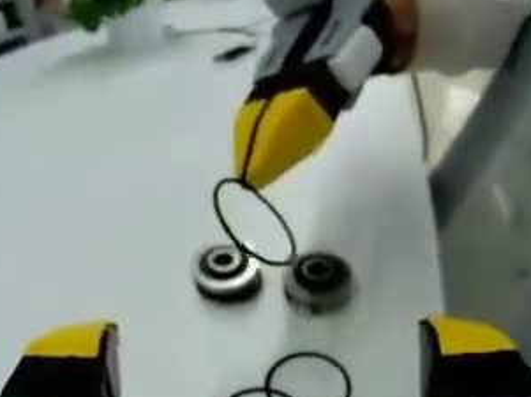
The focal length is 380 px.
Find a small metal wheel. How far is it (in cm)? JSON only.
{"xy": [226, 277], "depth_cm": 21.4}
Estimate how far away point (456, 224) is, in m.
0.307
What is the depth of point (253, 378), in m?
0.170
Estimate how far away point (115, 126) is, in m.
0.452
